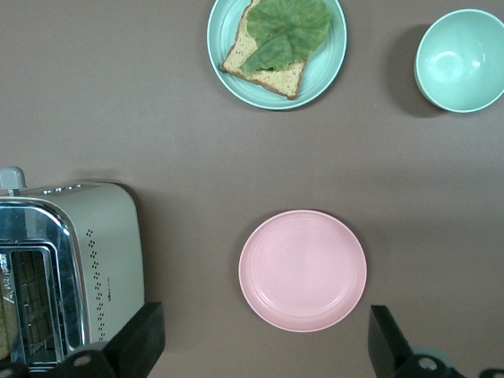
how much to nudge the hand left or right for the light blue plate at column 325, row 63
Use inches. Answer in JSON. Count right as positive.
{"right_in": 2.5}
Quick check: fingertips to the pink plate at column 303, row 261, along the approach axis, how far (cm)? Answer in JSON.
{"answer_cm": 38.8}
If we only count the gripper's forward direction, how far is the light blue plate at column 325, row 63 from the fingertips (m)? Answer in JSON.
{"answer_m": 0.362}
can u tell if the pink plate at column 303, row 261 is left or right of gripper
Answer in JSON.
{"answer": "right"}
